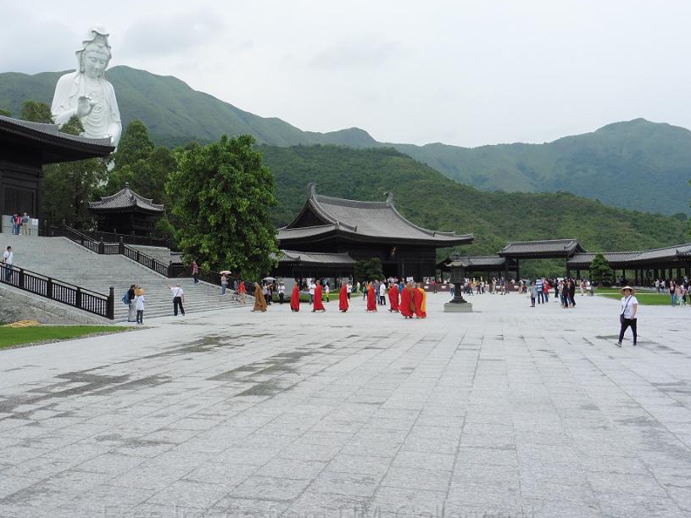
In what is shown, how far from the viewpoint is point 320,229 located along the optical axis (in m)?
47.0

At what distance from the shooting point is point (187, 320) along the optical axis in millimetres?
19673

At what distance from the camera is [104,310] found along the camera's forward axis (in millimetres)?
18987

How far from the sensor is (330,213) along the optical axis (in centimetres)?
5107

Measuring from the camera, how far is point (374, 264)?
148 feet

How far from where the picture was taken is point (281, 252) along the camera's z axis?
3199cm

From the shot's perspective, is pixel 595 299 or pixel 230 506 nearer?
pixel 230 506

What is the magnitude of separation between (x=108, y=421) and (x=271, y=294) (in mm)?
25169

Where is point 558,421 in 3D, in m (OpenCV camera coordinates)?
(2.06, 1.57, 6.12)

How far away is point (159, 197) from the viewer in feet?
144

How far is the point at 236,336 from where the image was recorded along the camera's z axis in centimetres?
1436

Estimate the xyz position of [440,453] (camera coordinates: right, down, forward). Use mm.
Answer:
(759, 1566, 5044)

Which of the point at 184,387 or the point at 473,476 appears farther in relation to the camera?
the point at 184,387

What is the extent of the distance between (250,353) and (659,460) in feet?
25.4

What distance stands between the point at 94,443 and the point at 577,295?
4163cm

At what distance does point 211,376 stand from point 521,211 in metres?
76.7

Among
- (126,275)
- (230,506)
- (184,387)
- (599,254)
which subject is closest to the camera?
(230,506)

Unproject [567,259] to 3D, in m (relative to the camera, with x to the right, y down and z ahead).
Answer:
(20.15, -0.04, 56.77)

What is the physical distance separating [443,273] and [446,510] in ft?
220

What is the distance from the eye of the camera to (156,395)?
290 inches

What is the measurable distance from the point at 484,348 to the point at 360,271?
3270 centimetres

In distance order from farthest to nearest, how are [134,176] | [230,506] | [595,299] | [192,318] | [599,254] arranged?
[599,254], [134,176], [595,299], [192,318], [230,506]

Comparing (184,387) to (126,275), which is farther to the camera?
(126,275)
